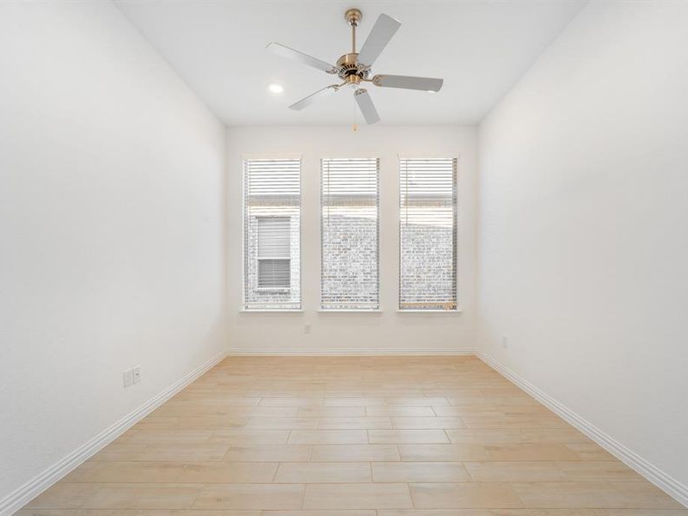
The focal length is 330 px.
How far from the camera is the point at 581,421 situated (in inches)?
89.8

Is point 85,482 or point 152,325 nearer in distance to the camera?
point 85,482

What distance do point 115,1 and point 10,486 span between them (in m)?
2.92

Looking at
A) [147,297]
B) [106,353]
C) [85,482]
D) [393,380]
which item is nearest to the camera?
[85,482]

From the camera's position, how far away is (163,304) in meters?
2.88

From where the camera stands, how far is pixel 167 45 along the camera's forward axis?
2.71m

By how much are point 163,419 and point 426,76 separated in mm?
3690

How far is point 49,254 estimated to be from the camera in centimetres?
181

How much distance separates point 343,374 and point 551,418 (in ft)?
6.19

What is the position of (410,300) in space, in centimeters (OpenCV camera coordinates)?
(86, 55, 425)

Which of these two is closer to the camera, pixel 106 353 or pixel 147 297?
pixel 106 353

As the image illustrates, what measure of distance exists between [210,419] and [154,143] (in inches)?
89.2

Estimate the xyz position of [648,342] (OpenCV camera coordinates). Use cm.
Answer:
(167, 47, 179)

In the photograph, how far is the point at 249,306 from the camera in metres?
4.31

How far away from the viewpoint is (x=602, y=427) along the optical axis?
2104 millimetres

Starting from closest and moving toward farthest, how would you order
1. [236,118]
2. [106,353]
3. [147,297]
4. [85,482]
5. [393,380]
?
[85,482] → [106,353] → [147,297] → [393,380] → [236,118]

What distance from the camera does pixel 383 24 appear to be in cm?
175

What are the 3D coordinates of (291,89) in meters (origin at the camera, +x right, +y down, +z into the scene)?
(-0.53, -1.70, 3.35)

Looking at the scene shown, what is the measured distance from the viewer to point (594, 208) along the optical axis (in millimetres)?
2178

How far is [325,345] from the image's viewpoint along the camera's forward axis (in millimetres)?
4243

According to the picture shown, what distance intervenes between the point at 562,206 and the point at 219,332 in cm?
379

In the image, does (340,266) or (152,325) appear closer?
(152,325)

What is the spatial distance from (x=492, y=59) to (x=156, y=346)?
378 centimetres
